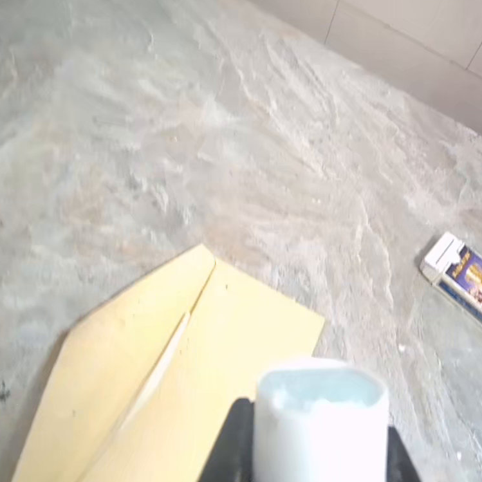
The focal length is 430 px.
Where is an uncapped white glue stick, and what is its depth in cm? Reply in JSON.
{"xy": [318, 445], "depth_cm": 6.5}
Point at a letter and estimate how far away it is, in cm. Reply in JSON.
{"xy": [165, 362], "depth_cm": 31.9}
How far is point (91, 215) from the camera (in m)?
0.38
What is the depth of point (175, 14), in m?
0.64
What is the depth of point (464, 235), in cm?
50.0
